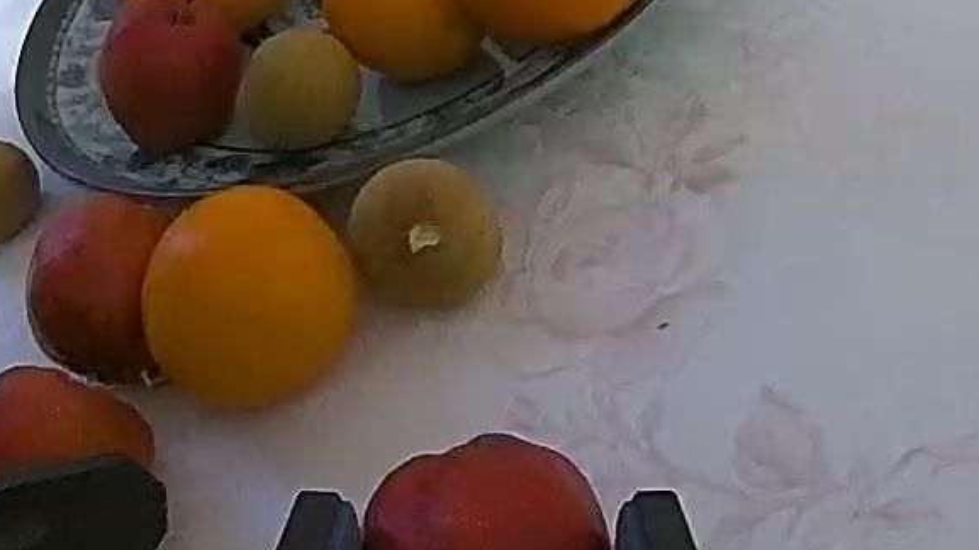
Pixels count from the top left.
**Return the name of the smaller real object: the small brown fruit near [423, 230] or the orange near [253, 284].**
the small brown fruit

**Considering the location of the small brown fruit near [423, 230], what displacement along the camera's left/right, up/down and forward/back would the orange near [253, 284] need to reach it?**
2.5 centimeters to the right, 0.8 centimeters up, 0.8 centimeters forward

